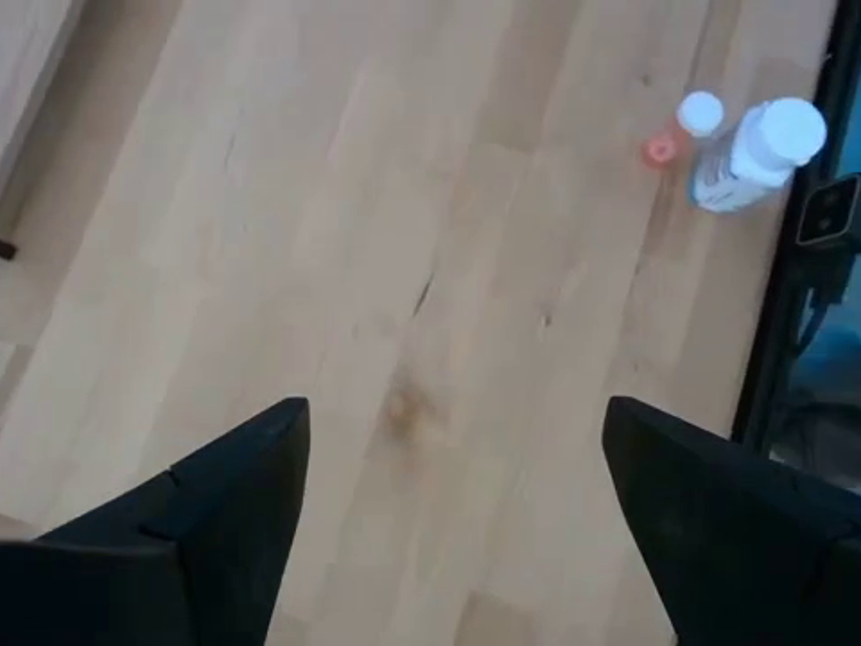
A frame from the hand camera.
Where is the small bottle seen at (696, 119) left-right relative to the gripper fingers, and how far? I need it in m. right by 0.179 metres
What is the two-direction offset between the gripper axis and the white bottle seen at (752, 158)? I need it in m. right by 0.209 metres, up by 0.032 metres
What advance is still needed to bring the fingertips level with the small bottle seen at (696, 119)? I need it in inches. about 11.8 inches
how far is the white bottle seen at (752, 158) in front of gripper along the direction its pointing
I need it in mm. about 281 millimetres
